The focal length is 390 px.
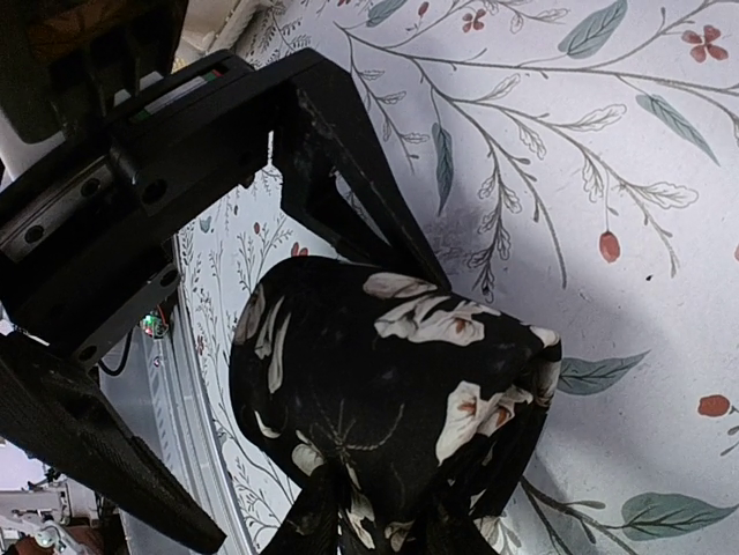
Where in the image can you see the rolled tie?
[381, 382]

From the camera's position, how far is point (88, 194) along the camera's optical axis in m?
0.085

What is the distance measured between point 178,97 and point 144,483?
0.321 feet

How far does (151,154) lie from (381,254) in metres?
0.078

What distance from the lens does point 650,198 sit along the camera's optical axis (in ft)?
0.272

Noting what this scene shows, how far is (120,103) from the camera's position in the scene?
89mm

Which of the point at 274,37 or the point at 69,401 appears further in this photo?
the point at 274,37

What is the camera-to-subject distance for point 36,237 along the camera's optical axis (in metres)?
0.076

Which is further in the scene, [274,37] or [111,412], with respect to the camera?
[274,37]

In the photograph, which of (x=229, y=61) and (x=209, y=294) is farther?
(x=209, y=294)

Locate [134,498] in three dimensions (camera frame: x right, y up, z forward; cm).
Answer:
(-5.2, -5.0, 6.7)

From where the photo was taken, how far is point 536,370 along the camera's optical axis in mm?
83

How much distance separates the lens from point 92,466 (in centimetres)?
6.3

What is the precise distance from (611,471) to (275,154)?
0.473 feet

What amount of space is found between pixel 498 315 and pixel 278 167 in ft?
0.316

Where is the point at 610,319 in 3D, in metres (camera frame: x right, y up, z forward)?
(0.061, -0.012, 0.088)

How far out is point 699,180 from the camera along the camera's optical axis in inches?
2.89

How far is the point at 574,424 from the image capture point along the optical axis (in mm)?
90
